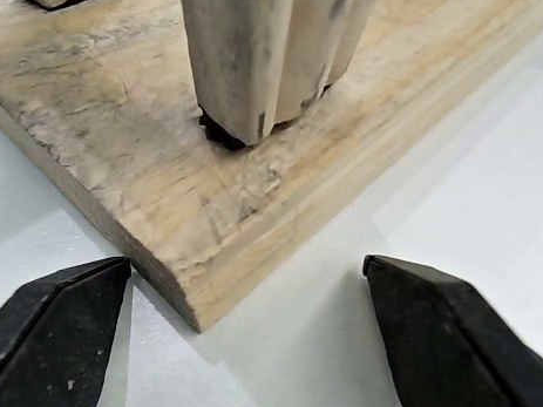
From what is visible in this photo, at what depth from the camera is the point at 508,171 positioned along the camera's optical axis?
134 millimetres

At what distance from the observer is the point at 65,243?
0.107m

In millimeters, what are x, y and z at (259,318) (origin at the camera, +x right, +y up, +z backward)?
(-3, -32, -97)

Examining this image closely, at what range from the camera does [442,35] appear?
0.437 ft

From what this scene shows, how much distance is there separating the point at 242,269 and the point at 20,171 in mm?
92

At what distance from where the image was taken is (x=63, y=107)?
103mm

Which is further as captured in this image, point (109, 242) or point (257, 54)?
point (109, 242)

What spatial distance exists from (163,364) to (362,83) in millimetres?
99

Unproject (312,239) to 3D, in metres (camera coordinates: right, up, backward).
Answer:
(0.013, -0.012, -0.113)

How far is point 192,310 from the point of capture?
0.270 ft

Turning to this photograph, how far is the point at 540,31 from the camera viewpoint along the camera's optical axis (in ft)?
0.615

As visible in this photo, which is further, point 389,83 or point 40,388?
point 389,83

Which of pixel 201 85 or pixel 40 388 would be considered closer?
pixel 40 388

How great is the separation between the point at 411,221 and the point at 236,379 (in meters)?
0.074

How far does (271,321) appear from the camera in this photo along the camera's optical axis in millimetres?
96

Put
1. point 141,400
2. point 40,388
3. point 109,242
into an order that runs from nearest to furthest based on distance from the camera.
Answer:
1. point 40,388
2. point 141,400
3. point 109,242

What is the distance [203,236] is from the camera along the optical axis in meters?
0.079

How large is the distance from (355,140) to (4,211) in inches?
4.43

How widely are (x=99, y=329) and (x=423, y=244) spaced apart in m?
0.096

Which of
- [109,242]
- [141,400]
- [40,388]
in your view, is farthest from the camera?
[109,242]

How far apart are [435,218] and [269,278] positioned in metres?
0.059

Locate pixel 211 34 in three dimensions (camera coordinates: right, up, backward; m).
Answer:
(-0.012, 0.033, -0.075)

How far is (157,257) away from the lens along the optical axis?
76 mm
